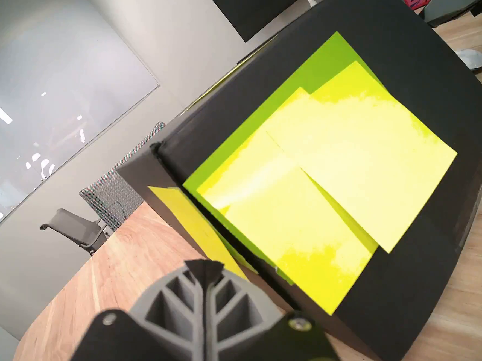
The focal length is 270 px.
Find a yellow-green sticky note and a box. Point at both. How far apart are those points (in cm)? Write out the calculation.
Yellow-green sticky note: at (373, 156), depth ≈ 11.9 cm
Box: at (393, 297), depth ≈ 11.2 cm
Gap in the image plane ≈ 6.6 cm
Depth gap = 11.9 − 11.2 = 0.7 cm
Distance = √(gap in the image plane² + depth gap²) = √(6.6² + 0.7²) = 6.6 cm
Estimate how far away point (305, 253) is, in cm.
10.7
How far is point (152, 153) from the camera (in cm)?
11.5
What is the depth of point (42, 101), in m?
2.30
